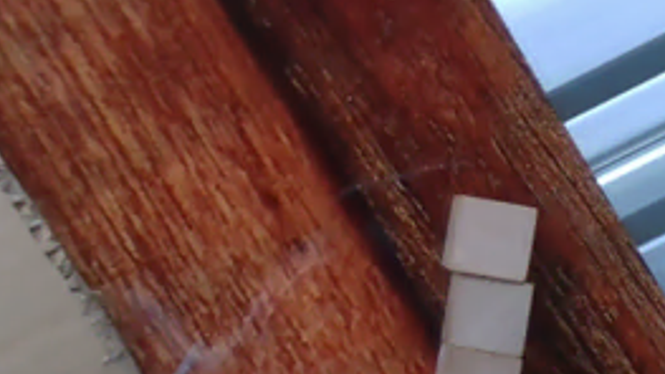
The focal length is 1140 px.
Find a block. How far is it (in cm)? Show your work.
Position in the image: (491, 226)
Edge pixels: (449, 232), (531, 246)
Size in the image = √((531 - 449)² + (246 - 232)²) = 83 px
Real size ≈ 2.1 cm
Depth = focal length · real size / size in the image = 1140 · 2.1 / 83 = 28.8 cm
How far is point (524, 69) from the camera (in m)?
0.309
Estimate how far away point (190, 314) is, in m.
0.310
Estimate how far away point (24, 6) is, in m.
0.304
